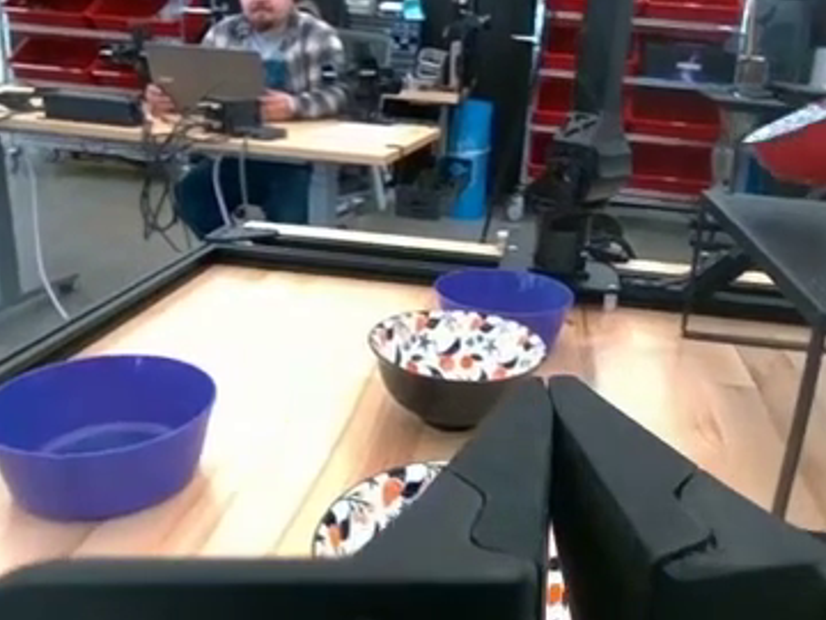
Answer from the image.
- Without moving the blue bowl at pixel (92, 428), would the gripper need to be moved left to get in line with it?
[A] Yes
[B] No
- [A]
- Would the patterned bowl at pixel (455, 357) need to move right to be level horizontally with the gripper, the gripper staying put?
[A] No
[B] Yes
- [B]
